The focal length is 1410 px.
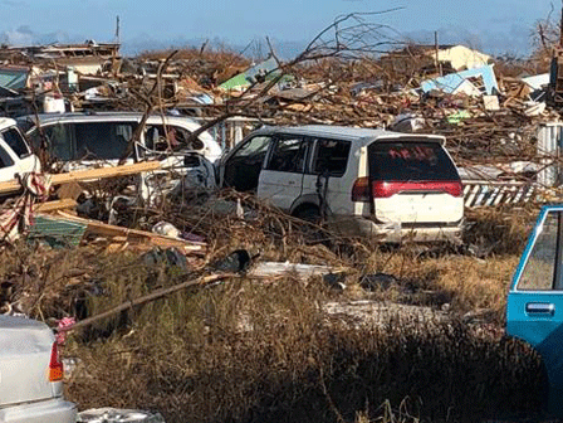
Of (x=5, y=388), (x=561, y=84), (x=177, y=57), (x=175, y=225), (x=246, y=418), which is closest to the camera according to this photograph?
(x=5, y=388)

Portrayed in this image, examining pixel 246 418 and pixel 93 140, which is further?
pixel 93 140

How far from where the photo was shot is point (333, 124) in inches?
864

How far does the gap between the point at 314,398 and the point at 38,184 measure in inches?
234

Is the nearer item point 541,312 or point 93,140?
point 541,312

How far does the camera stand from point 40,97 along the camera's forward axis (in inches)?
923

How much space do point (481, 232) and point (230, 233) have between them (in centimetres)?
393

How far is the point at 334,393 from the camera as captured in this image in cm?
905

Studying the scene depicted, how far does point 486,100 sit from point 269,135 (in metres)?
12.1

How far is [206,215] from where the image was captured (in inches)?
618

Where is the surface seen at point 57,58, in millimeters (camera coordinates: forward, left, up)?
(33665, 5333, 3631)

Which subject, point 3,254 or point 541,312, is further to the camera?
point 3,254

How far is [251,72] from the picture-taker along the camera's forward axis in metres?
33.3

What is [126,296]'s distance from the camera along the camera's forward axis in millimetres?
11682

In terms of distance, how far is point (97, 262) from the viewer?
1281 cm

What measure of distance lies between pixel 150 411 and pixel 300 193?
7.68 m

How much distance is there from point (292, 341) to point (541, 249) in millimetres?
2323

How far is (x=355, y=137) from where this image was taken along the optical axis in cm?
1596

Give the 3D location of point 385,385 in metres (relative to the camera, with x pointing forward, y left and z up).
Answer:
(9.15, -0.67, -1.13)

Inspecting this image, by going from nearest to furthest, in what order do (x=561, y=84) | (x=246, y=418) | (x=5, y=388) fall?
(x=5, y=388), (x=246, y=418), (x=561, y=84)

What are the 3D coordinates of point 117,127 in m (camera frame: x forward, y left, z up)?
(18.28, 2.12, 1.08)

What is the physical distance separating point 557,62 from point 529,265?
74.1 ft

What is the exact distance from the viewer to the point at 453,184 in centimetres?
1624
